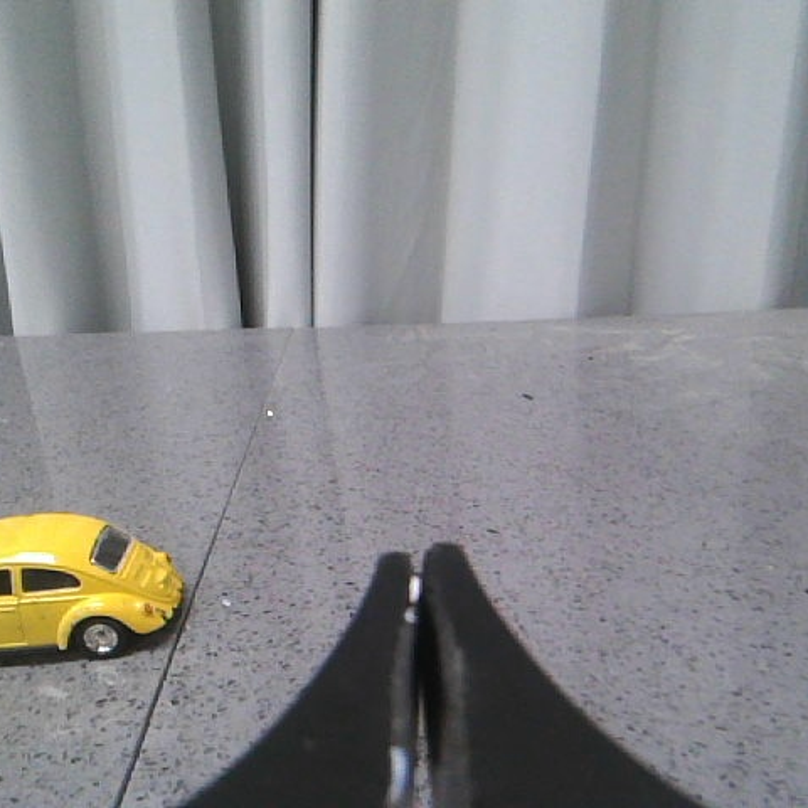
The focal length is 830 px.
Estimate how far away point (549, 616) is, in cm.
30.7
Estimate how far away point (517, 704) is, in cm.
7.5
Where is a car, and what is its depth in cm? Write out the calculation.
Position in the image: (46, 579)
Edge pixels: (24, 516), (33, 647)
Size in pixels = √((33 − 24)² + (647 − 516)²) = 131 px
Actual size ≈ 4.7 cm
Distance = focal length × actual size ÷ size in pixels = 830 × 4.7 ÷ 131 = 29.8 cm
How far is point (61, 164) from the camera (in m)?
0.676
